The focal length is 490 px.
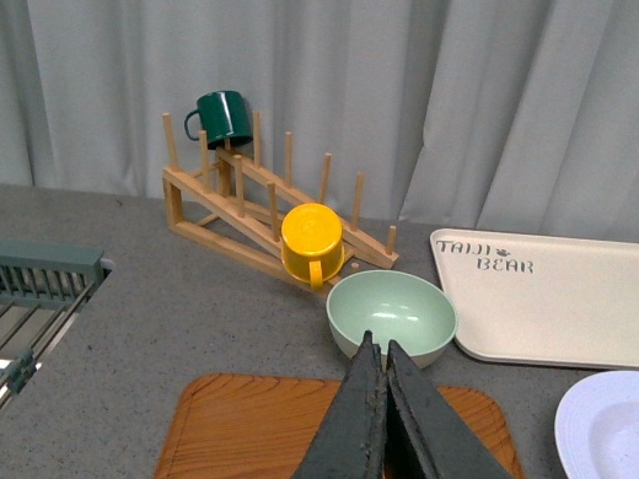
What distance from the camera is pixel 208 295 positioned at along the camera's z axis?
1.980ft

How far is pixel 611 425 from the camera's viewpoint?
17.18 inches

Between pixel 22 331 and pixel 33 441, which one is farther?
pixel 22 331

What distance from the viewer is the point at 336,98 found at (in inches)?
27.98

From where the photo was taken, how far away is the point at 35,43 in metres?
0.700

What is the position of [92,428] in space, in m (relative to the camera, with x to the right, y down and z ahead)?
(-0.200, 0.167, 0.426)

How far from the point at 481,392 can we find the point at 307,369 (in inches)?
6.87

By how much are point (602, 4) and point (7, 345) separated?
0.833m

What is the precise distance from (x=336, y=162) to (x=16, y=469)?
0.540 metres

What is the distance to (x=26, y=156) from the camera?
0.821 meters

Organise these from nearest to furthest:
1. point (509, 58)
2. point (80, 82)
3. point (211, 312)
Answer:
point (211, 312) → point (509, 58) → point (80, 82)

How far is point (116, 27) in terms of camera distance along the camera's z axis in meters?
0.709

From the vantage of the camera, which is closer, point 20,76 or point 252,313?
point 252,313

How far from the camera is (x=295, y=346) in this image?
1.739 ft

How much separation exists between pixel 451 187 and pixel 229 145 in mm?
343

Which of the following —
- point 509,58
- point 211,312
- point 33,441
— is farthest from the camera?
point 509,58

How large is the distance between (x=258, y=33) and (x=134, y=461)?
544 millimetres

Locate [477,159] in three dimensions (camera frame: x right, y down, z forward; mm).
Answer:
(237, -120, 739)

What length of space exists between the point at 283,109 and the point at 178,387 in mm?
435

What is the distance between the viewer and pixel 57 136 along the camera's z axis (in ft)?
2.539

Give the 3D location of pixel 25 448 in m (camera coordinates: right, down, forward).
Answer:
(-0.249, 0.177, 0.405)

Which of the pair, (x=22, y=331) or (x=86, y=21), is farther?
(x=86, y=21)

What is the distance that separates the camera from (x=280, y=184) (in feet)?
2.353
